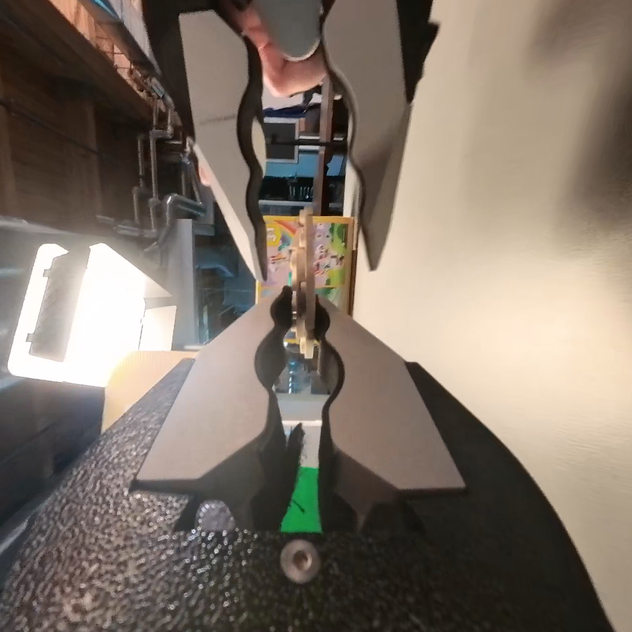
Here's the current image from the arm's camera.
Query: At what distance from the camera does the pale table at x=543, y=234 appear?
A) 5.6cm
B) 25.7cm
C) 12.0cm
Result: C
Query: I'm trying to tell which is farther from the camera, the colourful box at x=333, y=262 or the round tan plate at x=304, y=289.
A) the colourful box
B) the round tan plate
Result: A
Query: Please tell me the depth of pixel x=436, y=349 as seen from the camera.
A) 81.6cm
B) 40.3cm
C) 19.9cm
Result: C
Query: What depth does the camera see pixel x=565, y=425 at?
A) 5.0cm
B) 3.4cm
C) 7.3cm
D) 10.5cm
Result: D
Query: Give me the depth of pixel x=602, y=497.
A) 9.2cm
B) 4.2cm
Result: A
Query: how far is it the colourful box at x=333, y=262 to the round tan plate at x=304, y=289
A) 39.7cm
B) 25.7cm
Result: A
